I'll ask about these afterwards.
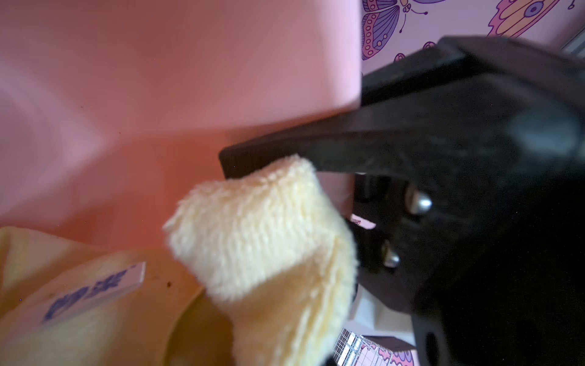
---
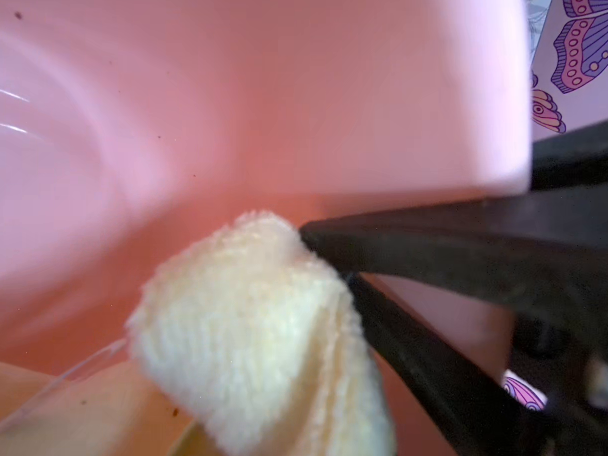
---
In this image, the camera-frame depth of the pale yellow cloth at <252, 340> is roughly 57 mm.
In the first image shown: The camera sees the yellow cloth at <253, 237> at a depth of 52 mm.
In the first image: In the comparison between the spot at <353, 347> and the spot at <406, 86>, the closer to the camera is the spot at <406, 86>.
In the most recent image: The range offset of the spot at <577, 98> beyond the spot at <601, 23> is 76 mm.
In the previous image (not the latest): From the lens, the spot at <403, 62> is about 66 mm away.
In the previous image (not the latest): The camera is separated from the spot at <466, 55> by 62 mm.
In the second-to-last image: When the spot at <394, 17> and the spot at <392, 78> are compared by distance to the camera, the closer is the spot at <392, 78>.
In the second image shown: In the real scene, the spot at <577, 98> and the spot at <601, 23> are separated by 111 mm, point to point.
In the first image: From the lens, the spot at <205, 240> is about 52 mm away.
